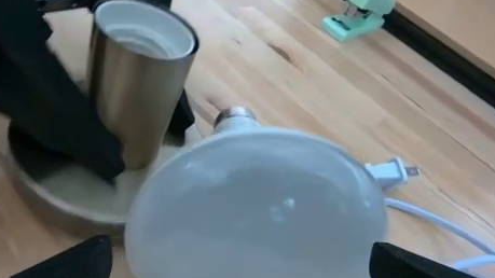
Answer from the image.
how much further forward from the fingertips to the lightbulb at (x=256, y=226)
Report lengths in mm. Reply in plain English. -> Ignoring sideways offset, the lightbulb at (x=256, y=226) is ahead of the fingertips along the tool axis by 6 millimetres.
